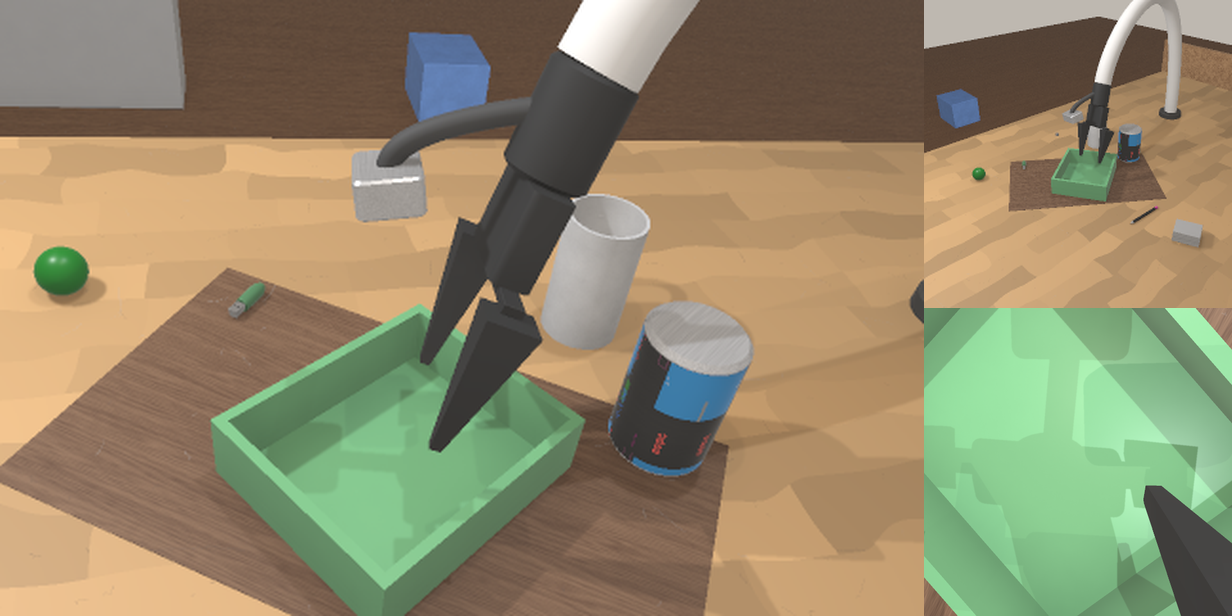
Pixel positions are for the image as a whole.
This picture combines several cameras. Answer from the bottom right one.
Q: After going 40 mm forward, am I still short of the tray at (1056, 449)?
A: Yes.
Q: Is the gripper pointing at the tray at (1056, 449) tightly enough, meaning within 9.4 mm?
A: No.
